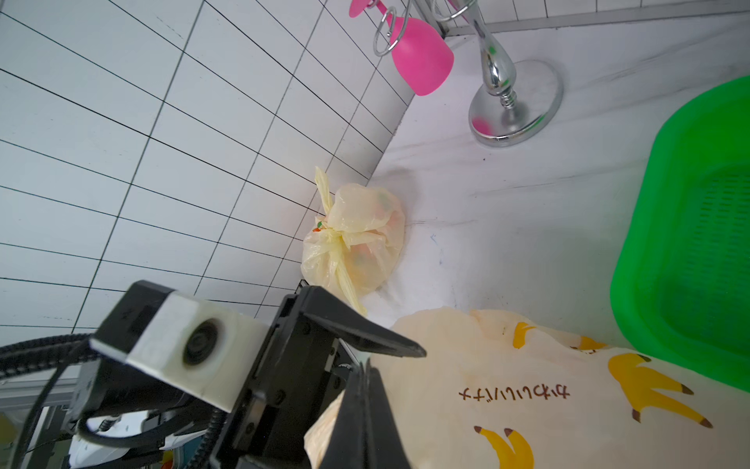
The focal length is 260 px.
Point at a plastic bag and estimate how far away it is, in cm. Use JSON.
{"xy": [352, 245], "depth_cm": 55.8}
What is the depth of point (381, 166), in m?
0.682
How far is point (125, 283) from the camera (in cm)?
51.0
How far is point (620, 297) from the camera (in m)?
0.257
